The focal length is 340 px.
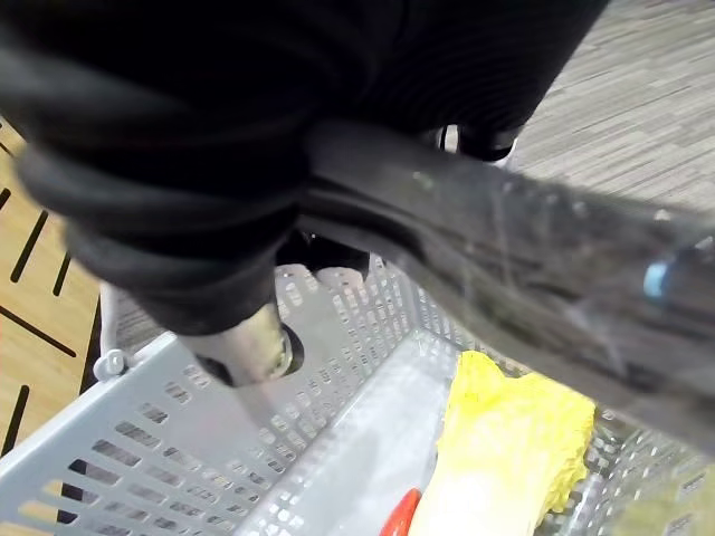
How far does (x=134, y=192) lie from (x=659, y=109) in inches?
58.16

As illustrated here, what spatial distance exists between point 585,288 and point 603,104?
1.419 m

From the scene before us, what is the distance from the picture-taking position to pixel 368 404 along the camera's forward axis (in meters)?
0.321

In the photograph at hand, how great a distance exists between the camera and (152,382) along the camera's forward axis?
7.27 inches

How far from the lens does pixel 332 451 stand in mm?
300

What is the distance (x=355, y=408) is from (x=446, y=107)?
29.8 cm

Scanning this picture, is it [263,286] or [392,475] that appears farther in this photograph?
[392,475]

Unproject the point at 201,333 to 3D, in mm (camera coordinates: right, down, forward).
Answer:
(-33, 12, 75)

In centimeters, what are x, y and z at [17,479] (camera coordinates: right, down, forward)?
(-15.2, 9.1, 14.9)

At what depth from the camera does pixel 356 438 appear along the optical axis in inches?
12.02

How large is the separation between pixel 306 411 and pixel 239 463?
0.206 ft

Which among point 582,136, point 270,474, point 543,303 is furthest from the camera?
point 582,136

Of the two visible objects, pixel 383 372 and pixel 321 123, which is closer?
pixel 321 123

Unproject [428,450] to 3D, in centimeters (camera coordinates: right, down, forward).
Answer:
(6.9, 14.8, 29.2)

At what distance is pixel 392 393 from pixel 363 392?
0.092 ft

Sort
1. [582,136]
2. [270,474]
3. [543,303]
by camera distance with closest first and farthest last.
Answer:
[543,303], [270,474], [582,136]

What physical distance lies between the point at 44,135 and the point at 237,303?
0.131 feet

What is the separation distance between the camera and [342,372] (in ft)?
0.989

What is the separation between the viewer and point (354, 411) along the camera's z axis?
1.043 ft

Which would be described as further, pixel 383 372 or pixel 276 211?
pixel 383 372

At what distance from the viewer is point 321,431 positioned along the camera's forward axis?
0.306 metres

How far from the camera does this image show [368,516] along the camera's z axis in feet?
0.893

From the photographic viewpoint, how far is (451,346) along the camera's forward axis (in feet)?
1.114
